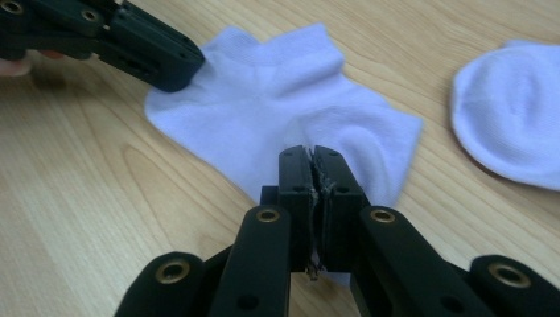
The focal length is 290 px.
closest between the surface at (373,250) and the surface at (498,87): surface at (373,250)
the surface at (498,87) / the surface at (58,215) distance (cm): 20.2
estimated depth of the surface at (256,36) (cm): 17.0
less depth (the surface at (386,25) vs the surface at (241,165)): surface at (241,165)
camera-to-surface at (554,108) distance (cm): 12.9
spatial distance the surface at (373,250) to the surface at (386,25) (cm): 15.8
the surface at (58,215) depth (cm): 11.9
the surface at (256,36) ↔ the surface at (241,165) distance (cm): 8.6
